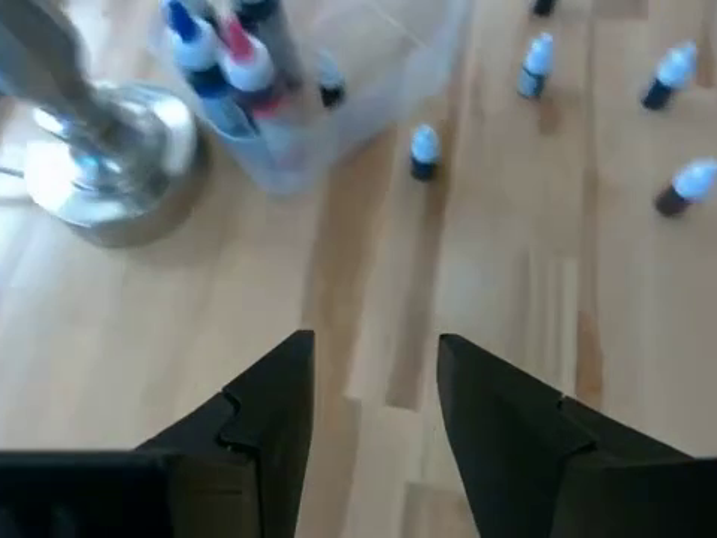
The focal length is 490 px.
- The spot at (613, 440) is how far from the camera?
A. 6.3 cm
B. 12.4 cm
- A
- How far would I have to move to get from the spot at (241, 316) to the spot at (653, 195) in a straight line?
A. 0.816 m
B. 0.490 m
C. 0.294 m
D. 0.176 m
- C
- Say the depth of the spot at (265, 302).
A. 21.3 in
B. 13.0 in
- B
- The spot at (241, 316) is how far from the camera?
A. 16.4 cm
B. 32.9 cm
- B
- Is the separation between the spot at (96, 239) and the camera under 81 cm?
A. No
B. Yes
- B
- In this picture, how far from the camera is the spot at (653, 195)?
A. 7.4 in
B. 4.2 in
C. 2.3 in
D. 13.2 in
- D
